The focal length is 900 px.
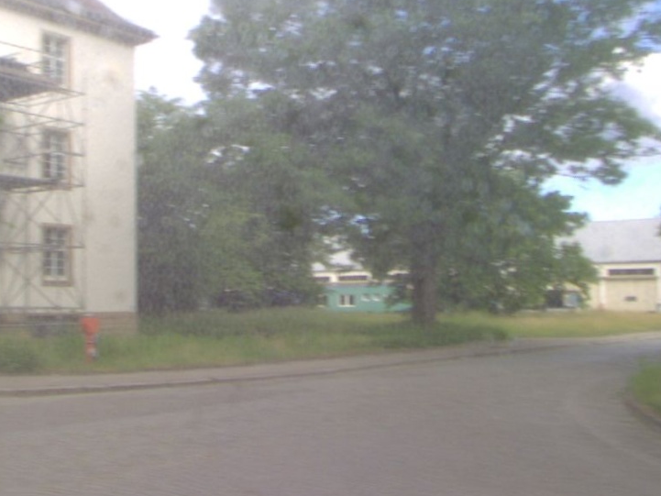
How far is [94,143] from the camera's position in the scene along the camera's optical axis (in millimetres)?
34676

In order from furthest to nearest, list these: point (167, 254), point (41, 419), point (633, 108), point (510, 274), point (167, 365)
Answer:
point (510, 274)
point (167, 254)
point (633, 108)
point (167, 365)
point (41, 419)

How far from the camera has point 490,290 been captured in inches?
2366

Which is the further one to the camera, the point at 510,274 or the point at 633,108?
the point at 510,274

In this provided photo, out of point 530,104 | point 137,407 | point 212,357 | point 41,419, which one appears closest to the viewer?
point 41,419

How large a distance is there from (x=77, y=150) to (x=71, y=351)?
16.1m

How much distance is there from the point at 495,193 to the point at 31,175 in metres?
18.4

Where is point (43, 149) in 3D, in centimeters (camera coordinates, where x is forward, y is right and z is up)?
(3249, -1064, 351)

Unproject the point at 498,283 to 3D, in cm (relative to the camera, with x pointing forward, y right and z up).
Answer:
(6156, 1088, -234)

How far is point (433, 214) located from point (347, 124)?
5604 millimetres

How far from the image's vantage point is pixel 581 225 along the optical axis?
34.9 m

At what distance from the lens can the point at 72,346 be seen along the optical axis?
1970 cm

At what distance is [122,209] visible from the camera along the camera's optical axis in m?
35.8

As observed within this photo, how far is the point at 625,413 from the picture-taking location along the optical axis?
46.6ft

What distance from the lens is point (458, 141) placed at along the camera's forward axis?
33.6 meters

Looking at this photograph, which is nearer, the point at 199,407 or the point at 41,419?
the point at 41,419

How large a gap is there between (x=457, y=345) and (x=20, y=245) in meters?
15.7

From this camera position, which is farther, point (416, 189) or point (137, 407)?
point (416, 189)

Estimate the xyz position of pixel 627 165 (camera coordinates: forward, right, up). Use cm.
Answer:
(3119, 957, 254)

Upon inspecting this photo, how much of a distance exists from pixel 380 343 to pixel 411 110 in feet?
29.8

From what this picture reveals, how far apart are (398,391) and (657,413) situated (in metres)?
4.33

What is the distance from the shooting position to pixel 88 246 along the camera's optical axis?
34160 mm

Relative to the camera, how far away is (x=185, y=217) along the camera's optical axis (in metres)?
50.8
